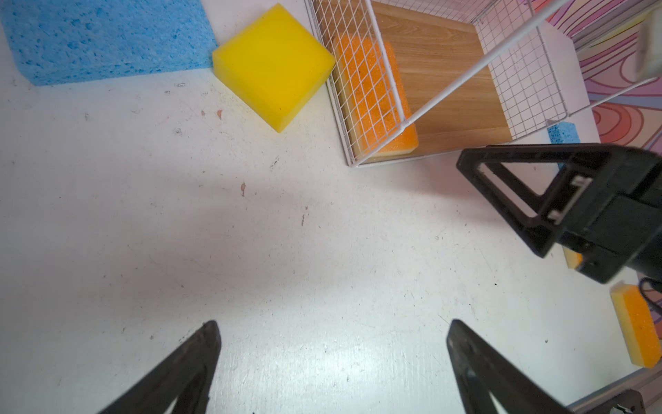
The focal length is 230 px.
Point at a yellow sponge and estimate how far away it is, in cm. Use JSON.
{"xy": [272, 63], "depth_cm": 19.7}
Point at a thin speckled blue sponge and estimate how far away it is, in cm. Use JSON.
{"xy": [81, 40], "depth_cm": 15.6}
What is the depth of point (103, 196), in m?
0.155
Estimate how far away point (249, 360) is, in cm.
17.2
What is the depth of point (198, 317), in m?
0.164
